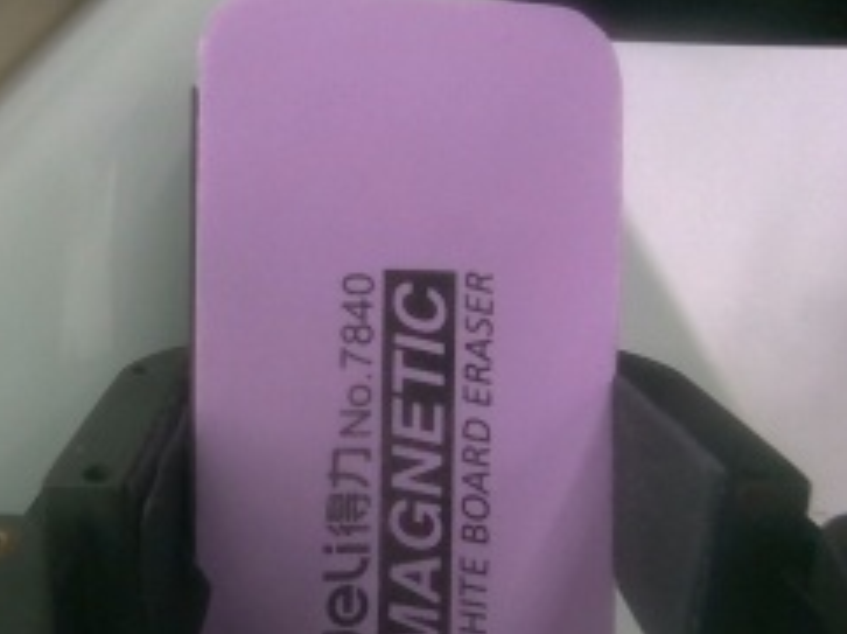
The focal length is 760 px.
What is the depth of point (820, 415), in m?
0.311
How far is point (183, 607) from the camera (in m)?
0.079
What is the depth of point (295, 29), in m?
0.084
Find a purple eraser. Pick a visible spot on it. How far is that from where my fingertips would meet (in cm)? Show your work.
Where the fingertips would meet: at (383, 408), depth ~ 11.4 cm
Purple eraser: at (407, 187), depth ~ 8.4 cm
Ahead = object depth - fingertip depth = 8.4 - 11.4 = -3.0 cm
Right of the fingertips ~ 0.0 cm
Down from the fingertips ~ -2.6 cm
Total distance = sqrt(ahead**2 + right**2 + down**2) = sqrt((-3.0)**2 + 0.0**2 + (-2.6)**2) = 4.0 cm
